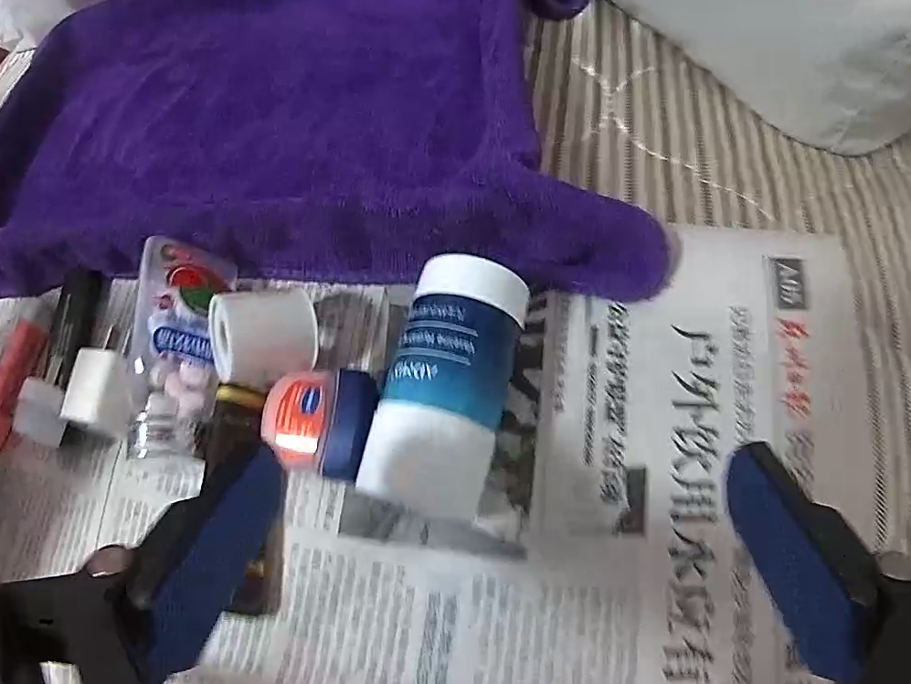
Prompt: which way does the blue-and-white balm bottle move in the image to get to the white cap located at (474, 278), up or down?
Response: up

Prompt: Is the blue-and-white balm bottle more than 0.08 meters wide from edge to edge?
Response: no

Prompt: If the blue-and-white balm bottle stays put, which way does the tape roll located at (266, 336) go to reach it, right or left?
Response: right

Prompt: Compared with the tape roll, which side is the white cap located at (474, 278) on in the image, left or right?
Response: right

